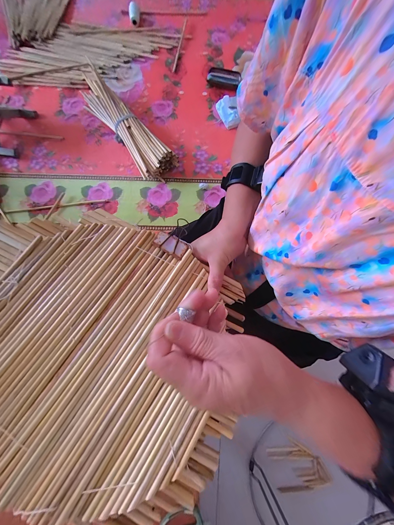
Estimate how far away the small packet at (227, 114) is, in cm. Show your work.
Edge pixels: (225, 95), (231, 129)
Real span ~ 15.3 cm
Span in the image = sqrt((231 - 225)**2 + (129 - 95)**2) = 35 px
Focal length ~ 200 px
Depth = focal length * real span / span in the image = 200 * 15.3 / 35 = 87.4 cm
